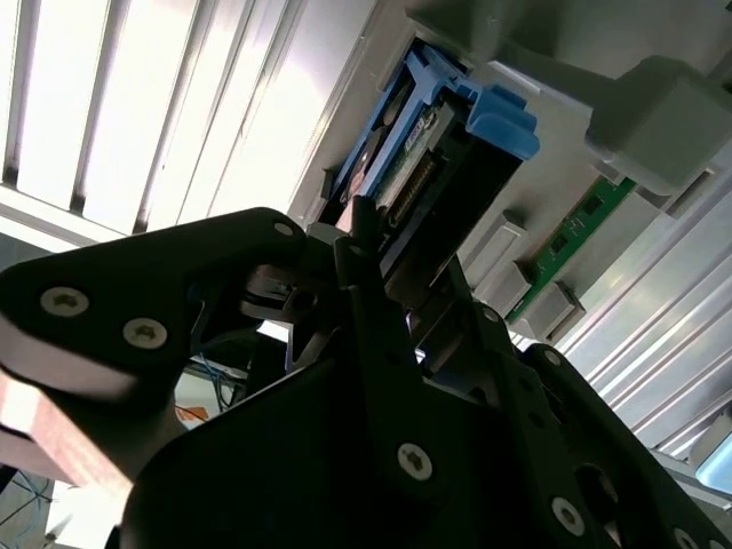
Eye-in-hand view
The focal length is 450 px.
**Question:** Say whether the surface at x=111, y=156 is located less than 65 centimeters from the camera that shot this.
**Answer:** yes

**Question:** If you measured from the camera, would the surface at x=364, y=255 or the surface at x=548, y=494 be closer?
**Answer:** the surface at x=548, y=494

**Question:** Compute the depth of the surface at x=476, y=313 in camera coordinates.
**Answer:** around 12 centimeters

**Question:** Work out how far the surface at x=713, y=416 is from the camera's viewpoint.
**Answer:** around 39 centimeters

